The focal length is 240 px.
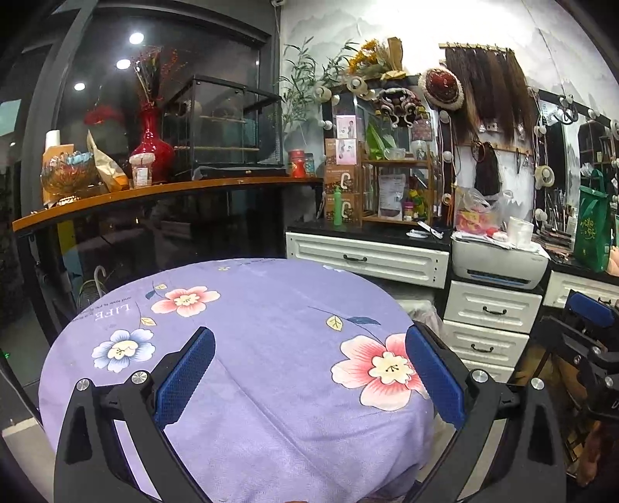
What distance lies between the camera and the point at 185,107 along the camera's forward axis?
0.85 metres

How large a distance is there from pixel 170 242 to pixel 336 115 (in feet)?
6.17

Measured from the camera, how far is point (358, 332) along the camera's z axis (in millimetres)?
375

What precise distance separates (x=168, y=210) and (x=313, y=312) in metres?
2.41

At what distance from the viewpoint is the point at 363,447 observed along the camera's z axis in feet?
0.57

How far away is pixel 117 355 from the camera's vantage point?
0.28 meters

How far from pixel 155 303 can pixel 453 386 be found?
1.910ft

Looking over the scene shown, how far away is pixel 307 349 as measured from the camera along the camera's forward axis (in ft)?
1.11

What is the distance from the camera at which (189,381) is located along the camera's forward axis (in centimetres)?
7.9

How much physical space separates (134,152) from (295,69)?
3.766 ft

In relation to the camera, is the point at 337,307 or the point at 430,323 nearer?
the point at 337,307

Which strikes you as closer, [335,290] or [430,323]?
[335,290]

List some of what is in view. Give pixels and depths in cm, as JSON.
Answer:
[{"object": "red vase", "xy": [153, 147], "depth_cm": 79.9}, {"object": "wooden counter", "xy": [154, 193], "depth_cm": 63.3}, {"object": "purple flowered cloth", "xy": [247, 348], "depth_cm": 33.9}]

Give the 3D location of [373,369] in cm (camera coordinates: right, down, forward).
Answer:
(8.5, 14.8, 28.9)

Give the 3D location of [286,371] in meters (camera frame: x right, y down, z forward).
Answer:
(-0.032, 0.150, 0.294)

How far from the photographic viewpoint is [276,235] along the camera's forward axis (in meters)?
1.74

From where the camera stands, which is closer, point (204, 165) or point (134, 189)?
point (134, 189)

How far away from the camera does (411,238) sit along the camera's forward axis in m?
0.88
